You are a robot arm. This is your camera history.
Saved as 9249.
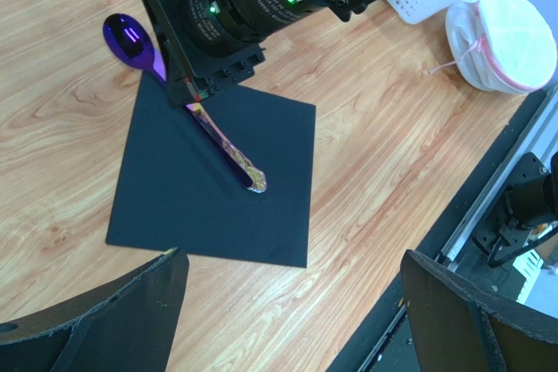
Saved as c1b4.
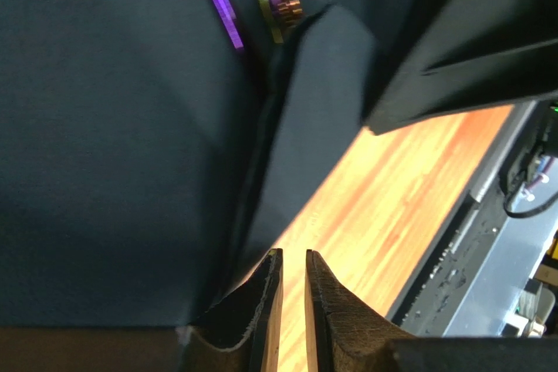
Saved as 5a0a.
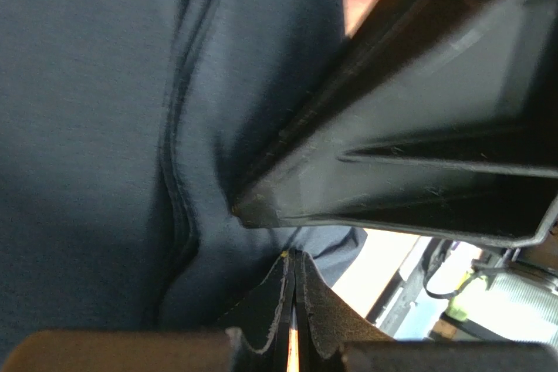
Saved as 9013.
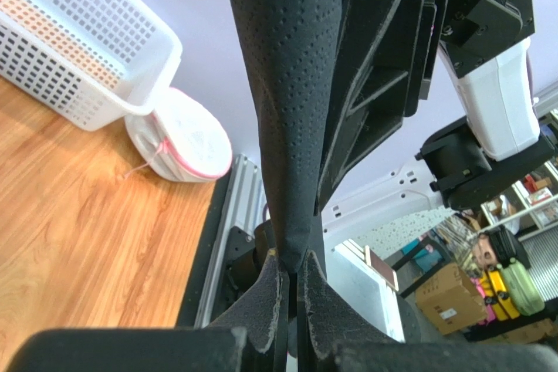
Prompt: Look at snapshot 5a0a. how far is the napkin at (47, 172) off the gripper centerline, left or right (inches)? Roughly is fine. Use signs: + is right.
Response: -2

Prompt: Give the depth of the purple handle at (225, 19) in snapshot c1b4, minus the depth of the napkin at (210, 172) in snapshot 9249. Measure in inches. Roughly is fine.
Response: -11

